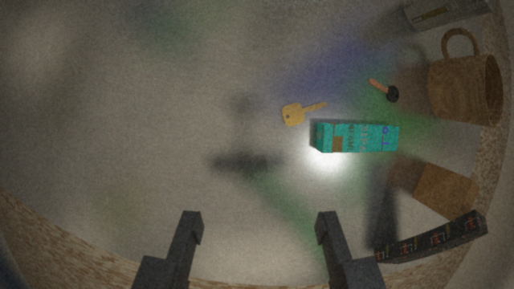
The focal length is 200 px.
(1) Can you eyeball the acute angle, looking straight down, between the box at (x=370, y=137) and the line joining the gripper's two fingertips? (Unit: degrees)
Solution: 0
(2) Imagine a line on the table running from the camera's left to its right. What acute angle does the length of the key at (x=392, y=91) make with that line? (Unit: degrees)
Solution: 28
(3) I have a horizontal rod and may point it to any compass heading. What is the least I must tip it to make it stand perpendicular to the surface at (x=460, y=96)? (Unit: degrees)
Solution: 0
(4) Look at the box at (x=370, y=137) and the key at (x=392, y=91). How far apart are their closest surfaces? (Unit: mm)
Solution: 29
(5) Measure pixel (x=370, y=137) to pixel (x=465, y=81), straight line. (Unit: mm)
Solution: 155
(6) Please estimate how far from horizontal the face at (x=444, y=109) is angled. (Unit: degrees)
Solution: 90
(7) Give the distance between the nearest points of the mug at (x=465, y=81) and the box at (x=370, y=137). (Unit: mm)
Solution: 94
